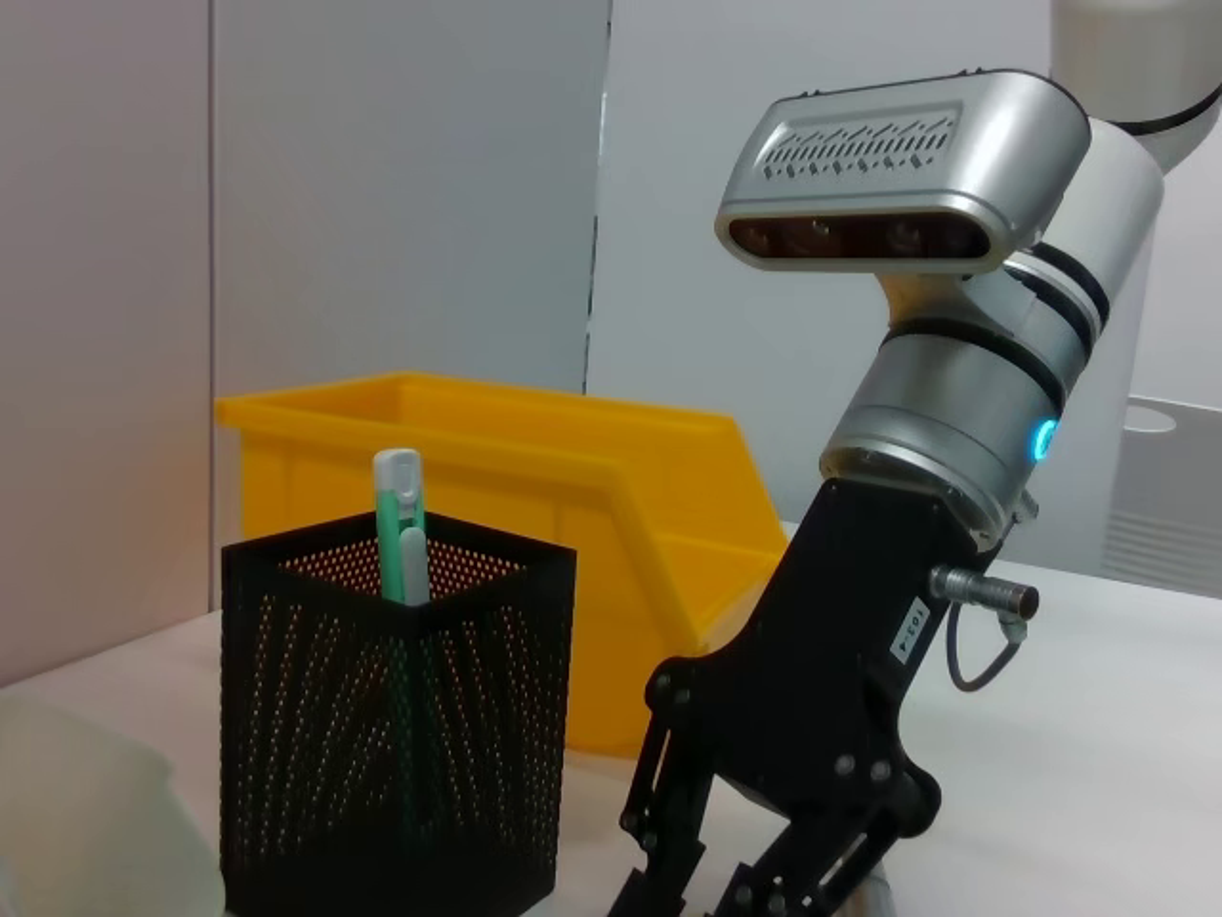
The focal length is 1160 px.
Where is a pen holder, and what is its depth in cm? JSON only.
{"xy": [390, 726], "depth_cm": 29.7}
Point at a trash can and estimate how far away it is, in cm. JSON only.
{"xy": [575, 516], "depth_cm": 43.1}
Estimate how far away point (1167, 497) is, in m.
1.695
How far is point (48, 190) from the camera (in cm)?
46.8
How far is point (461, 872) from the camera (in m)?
0.322
